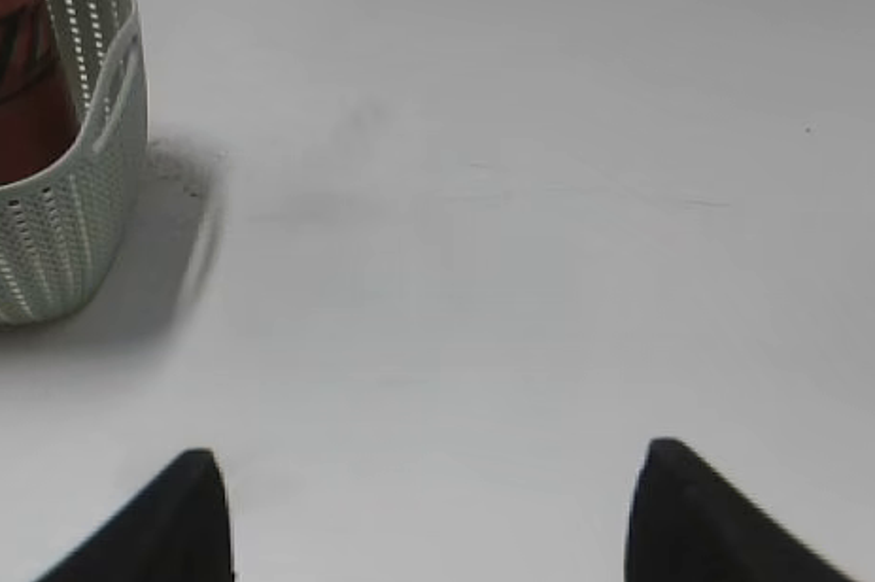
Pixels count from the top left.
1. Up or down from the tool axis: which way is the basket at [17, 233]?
down
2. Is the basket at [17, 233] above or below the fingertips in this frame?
Above.
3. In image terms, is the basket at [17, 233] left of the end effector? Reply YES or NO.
YES.
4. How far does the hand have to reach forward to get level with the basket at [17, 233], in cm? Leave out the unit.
21.6
